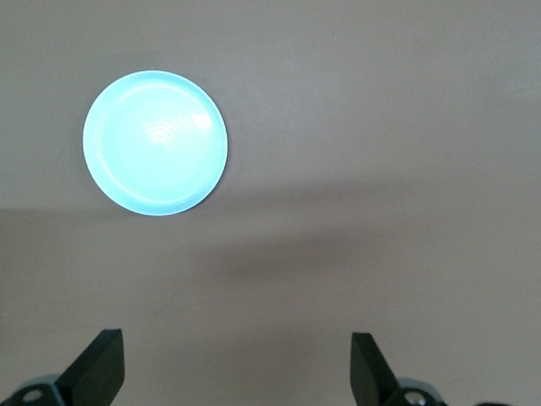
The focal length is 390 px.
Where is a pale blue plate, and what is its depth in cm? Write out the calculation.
Location: (156, 143)
Edges: (83, 143), (227, 143)
Size in the image = 227 - 83 = 144 px
True size ~ 18.6 cm
Depth = focal length * true size / size in the image = 390 * 18.6 / 144 = 50.4 cm
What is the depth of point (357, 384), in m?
0.138
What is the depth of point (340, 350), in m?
0.568
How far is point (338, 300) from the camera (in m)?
0.557
